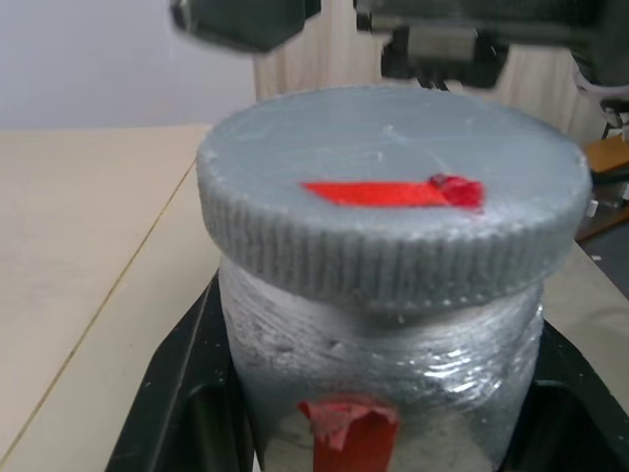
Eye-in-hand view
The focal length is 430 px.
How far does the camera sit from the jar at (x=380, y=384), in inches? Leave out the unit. 2.1
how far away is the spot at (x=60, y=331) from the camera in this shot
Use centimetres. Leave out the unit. 29.9
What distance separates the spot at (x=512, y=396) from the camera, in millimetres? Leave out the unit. 59
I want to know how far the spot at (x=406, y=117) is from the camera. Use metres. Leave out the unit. 0.065
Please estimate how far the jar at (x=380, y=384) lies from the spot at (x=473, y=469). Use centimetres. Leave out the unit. 2.3
